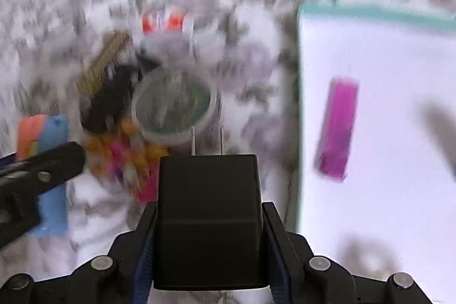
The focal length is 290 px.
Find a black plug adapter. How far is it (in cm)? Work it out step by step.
Pixel: (210, 220)
Edge pixels: (156, 223), (262, 221)
Apparent size = sqrt((262 - 156)^2 + (223 - 221)^2) = 106 px
Real size: about 3.7 cm
Depth = focal length * real size / apparent size = 290 * 3.7 / 106 = 10.1 cm
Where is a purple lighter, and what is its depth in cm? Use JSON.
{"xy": [342, 98], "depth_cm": 20.3}
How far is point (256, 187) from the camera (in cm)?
10.2
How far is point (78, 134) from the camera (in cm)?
26.3
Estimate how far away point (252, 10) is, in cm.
27.4
